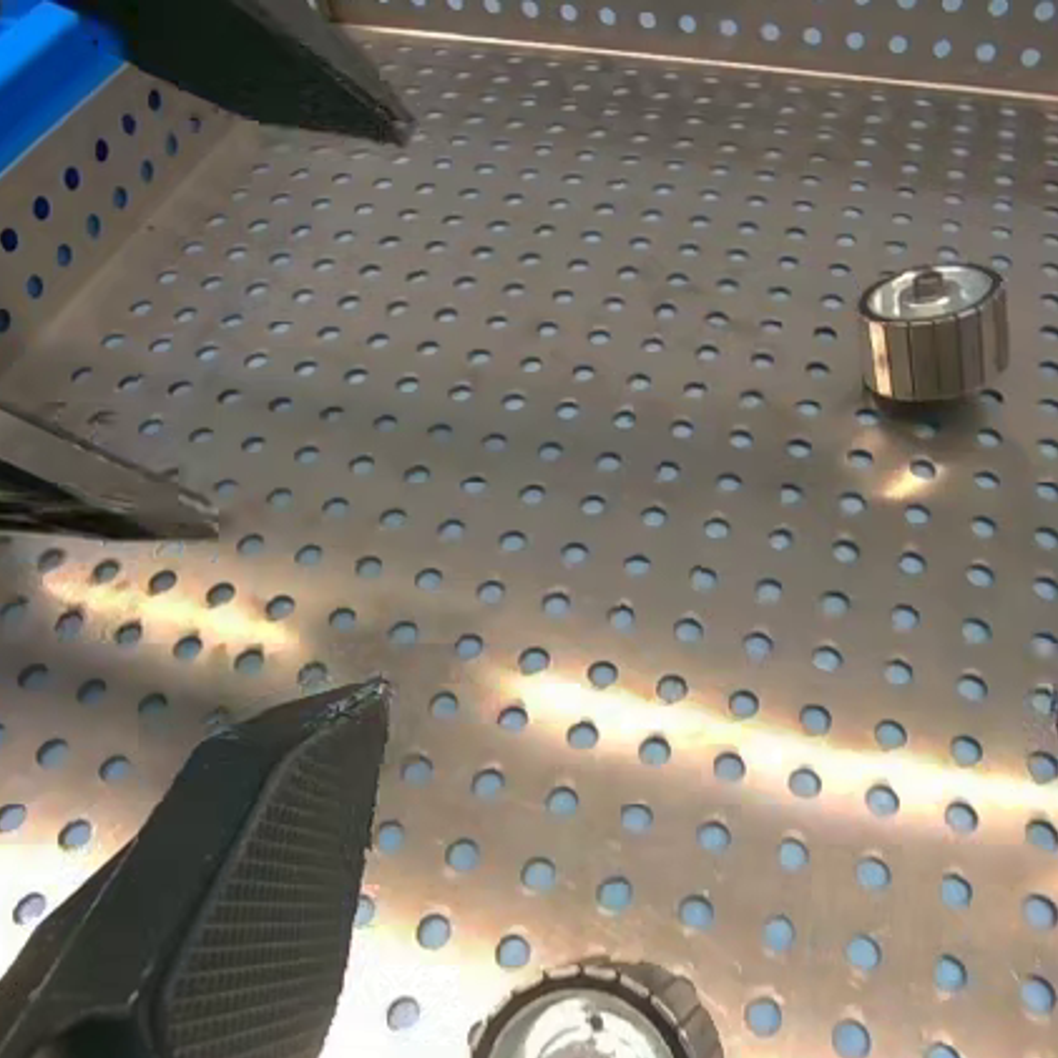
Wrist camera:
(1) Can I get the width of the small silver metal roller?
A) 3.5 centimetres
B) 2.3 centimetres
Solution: A
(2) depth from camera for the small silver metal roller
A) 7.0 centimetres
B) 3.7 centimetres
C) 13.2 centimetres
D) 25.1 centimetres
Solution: D
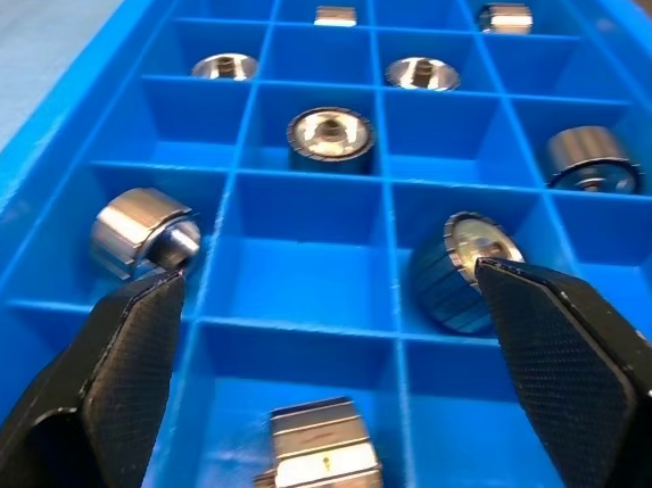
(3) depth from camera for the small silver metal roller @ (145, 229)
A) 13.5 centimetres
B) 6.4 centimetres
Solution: A
